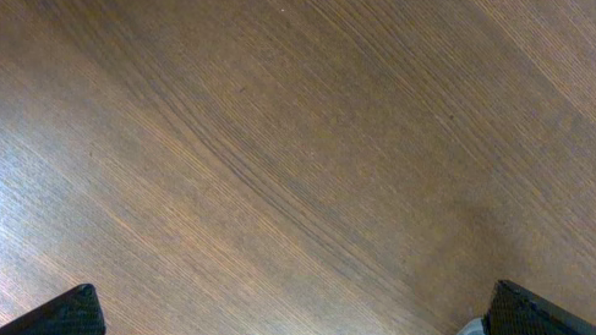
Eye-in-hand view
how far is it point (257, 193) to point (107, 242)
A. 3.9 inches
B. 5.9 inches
B

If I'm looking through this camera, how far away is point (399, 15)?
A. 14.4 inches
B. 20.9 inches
A

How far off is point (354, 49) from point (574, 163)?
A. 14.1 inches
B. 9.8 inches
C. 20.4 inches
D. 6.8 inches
B

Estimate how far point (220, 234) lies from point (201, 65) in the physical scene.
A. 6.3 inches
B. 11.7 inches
A

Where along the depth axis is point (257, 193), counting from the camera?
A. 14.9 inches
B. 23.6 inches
A

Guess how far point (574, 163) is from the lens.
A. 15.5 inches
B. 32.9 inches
A

